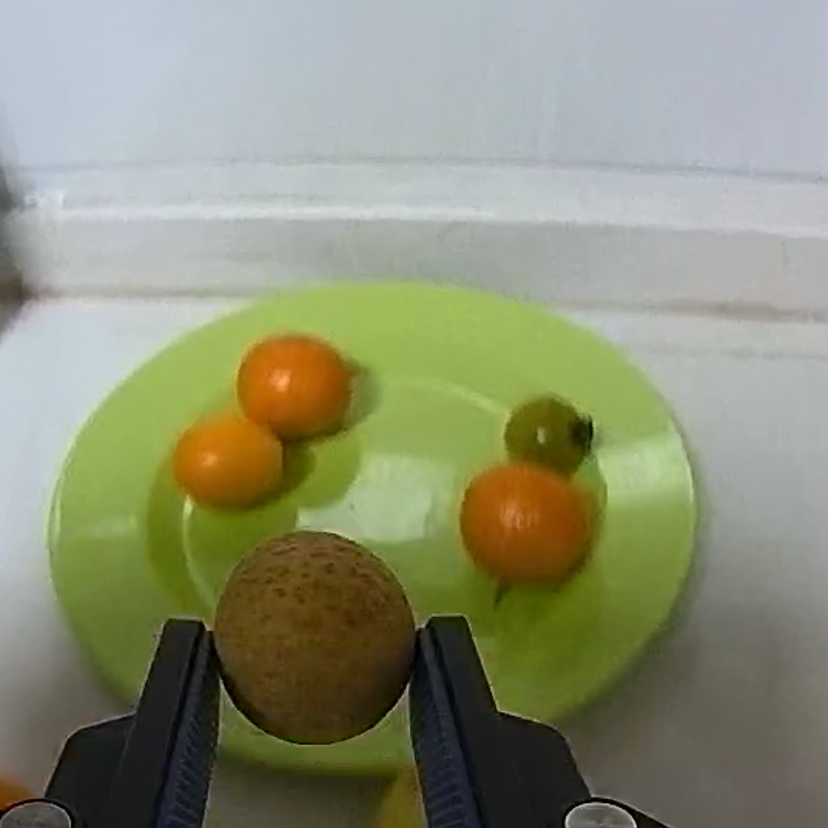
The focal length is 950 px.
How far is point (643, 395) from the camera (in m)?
0.336
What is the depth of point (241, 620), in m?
0.114
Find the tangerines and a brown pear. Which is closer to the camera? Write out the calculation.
Tangerines: pixel (525, 521), depth ≈ 27.9 cm
Brown pear: pixel (316, 634), depth ≈ 11.0 cm
Comparison: 11.0 < 27.9
Closer: brown pear
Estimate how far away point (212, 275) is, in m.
0.445
